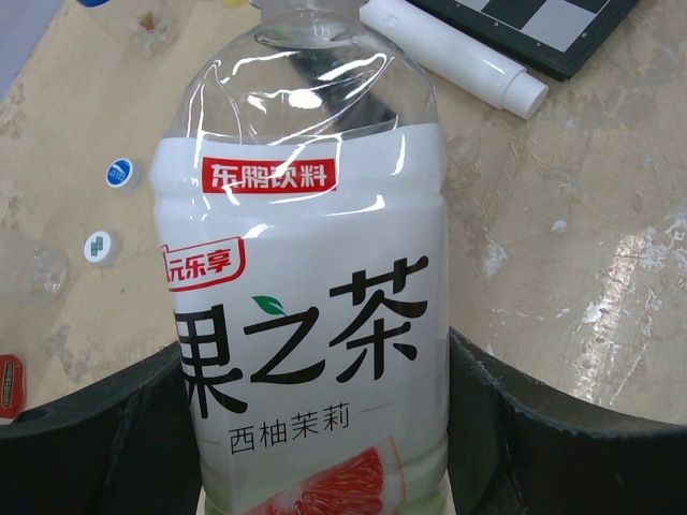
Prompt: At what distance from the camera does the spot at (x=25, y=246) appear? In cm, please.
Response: 39 centimeters

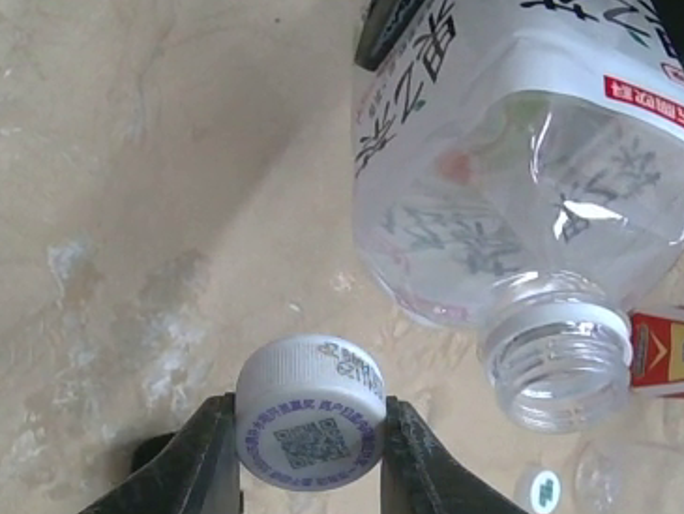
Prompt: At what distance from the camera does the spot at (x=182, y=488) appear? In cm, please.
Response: 9 centimeters

